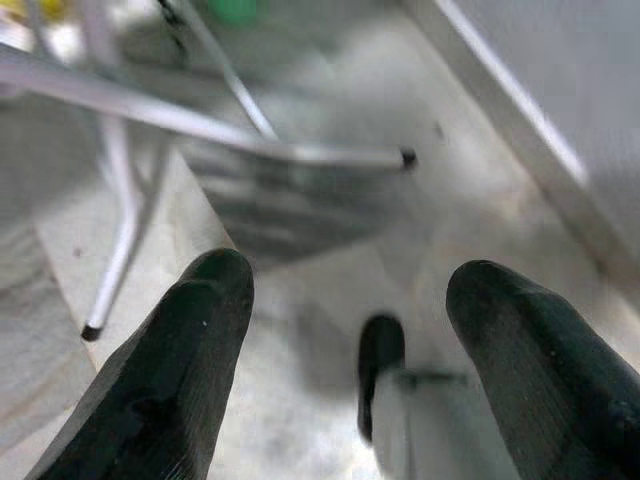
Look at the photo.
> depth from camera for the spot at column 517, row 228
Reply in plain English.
In camera coordinates, the spot at column 517, row 228 has a depth of 642 millimeters.
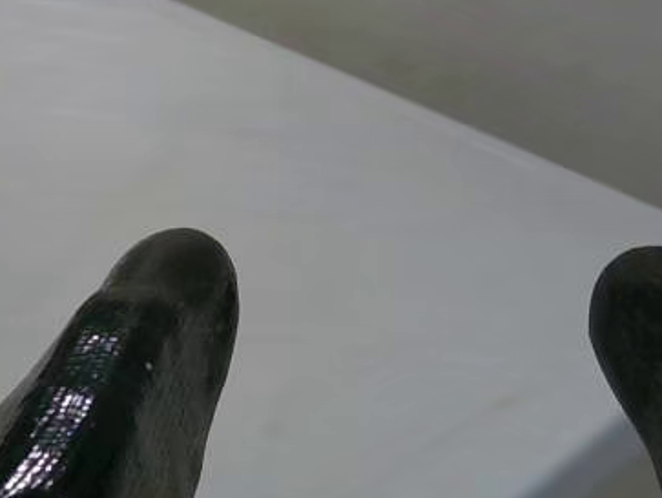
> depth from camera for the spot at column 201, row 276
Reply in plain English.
In camera coordinates, the spot at column 201, row 276 has a depth of 91 millimeters.
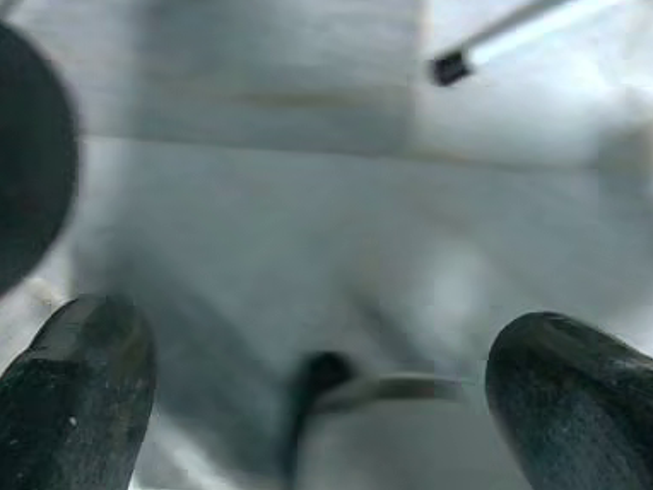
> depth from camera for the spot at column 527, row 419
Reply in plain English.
In camera coordinates, the spot at column 527, row 419 has a depth of 93 millimeters.
